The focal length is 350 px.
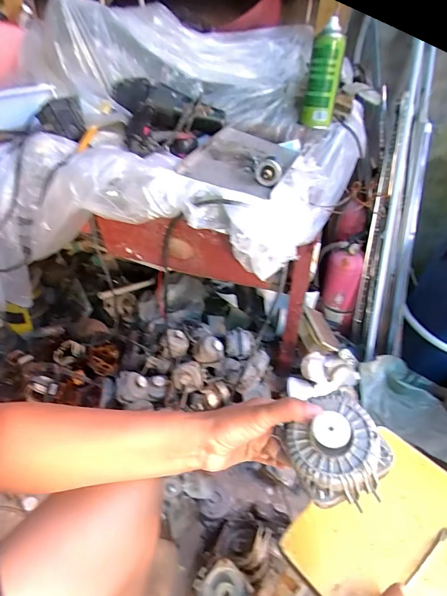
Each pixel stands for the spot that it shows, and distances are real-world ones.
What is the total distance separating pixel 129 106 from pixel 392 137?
74.0cm

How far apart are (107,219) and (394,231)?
825mm

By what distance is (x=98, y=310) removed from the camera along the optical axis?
4.413 ft

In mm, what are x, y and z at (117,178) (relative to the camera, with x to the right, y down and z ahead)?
(-174, -196, 582)

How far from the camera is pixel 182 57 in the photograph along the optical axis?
79.1cm

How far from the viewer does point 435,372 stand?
98.4cm

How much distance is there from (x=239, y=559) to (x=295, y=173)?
2.308 ft

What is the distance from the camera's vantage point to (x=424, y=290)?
112.5 cm

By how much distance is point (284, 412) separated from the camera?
327mm

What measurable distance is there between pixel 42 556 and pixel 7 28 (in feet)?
3.640

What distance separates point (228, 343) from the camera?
1099 mm

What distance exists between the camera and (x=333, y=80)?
0.682m

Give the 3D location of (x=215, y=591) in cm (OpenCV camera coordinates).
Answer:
(-1.4, 50.4, 61.0)

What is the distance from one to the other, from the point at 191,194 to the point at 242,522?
0.646 m

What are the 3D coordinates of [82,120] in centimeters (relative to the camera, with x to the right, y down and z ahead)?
(-27.8, -34.9, 69.9)

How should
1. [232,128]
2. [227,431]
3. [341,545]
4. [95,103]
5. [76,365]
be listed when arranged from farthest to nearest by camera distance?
[76,365] > [232,128] > [95,103] > [341,545] > [227,431]

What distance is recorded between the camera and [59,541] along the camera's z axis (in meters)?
0.379

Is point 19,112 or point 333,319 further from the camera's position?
point 333,319

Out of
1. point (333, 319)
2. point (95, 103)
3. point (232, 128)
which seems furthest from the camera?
point (333, 319)

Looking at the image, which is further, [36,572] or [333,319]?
[333,319]

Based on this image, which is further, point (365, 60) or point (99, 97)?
point (365, 60)

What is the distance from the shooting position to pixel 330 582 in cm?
36.9

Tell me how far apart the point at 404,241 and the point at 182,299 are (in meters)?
0.779
